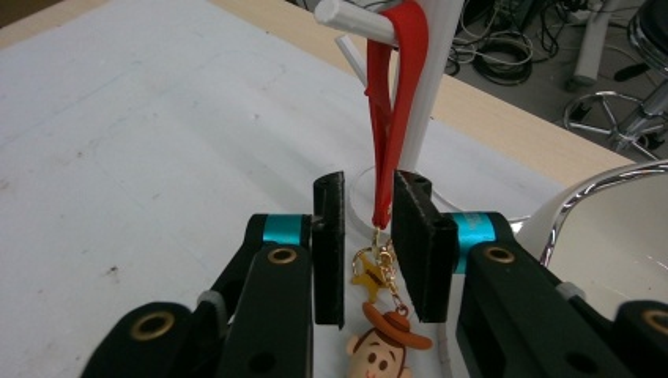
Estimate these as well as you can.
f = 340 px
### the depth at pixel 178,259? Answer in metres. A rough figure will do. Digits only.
0.22

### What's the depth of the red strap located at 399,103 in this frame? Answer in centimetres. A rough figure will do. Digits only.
13

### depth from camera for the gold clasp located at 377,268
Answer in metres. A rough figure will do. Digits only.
0.20

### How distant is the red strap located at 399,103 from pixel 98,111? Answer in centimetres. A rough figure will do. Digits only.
29

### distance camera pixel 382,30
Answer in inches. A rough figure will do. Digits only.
4

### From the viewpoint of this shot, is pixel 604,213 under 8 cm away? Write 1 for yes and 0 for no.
0

